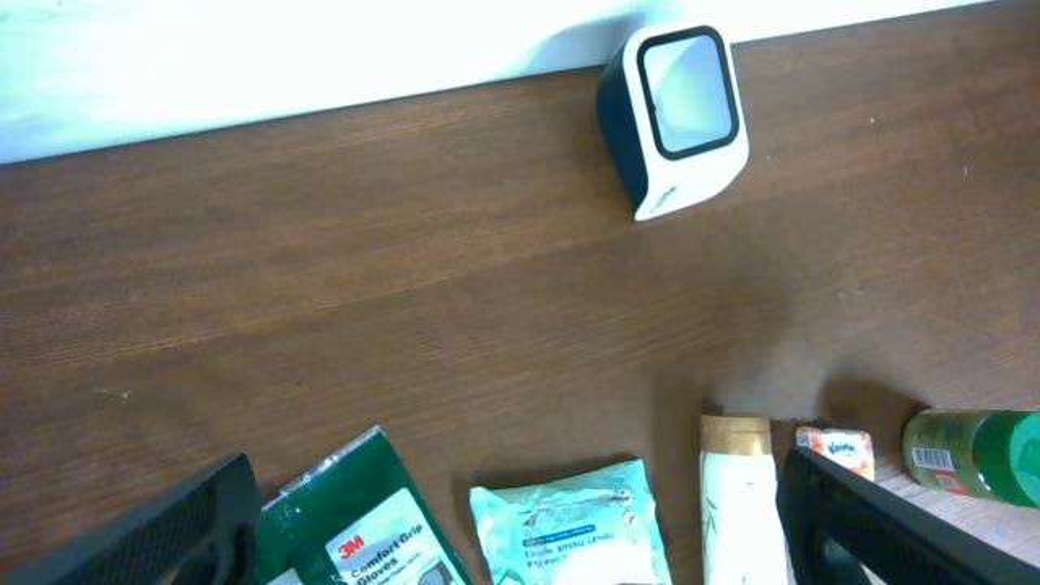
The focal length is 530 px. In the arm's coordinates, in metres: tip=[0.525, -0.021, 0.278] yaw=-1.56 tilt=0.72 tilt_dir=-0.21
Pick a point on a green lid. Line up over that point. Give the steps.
Green lid: at (1005, 449)
Going straight down, the gripper lands at: (443, 436)
Gap right in the picture ≈ 0.377 m
Gap up in the picture ≈ -0.005 m
Picture right, in the arm's axes = (cos(yaw), sin(yaw)) = (cos(-1.56), sin(-1.56)) = (0.011, -1.000)
Picture up, in the arm's axes = (-sin(yaw), cos(yaw)) = (1.000, 0.011)
Move = gap right · picture right + gap up · picture up = 0.377 · (0.011, -1.000) + (-0.005) · (1.000, 0.011) = (-0.001, -0.377) m
Goal = tip + move = (0.525, -0.021) + (-0.001, -0.377) = (0.524, -0.398) m
Distance to move = √((-0.001)² + (-0.377)²) = 0.377 m
Already lined up (within 0.02 m)? 0.377 ≥ 0.02, so no
